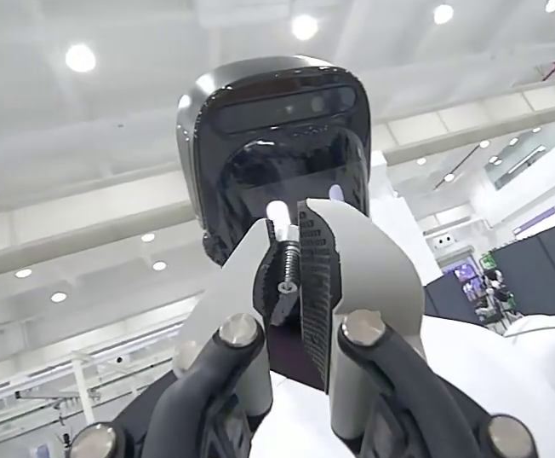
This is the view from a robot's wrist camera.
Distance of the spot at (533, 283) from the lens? I'd say 350.0 cm.
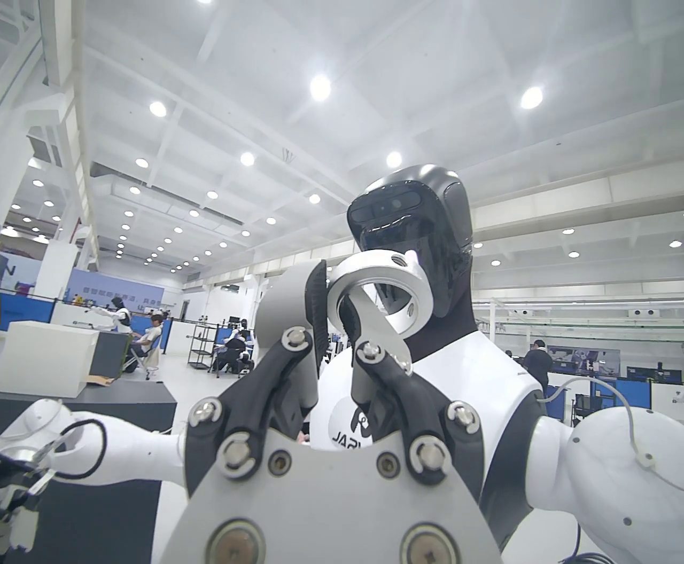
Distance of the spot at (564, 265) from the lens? I'd say 551.6 cm.
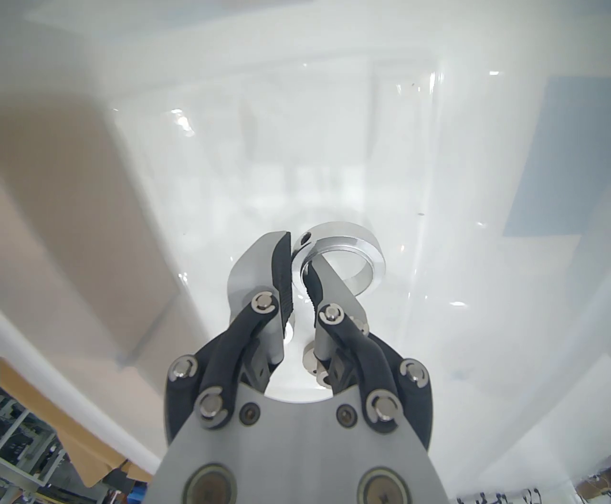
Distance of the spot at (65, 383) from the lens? I'd say 9.4 cm.
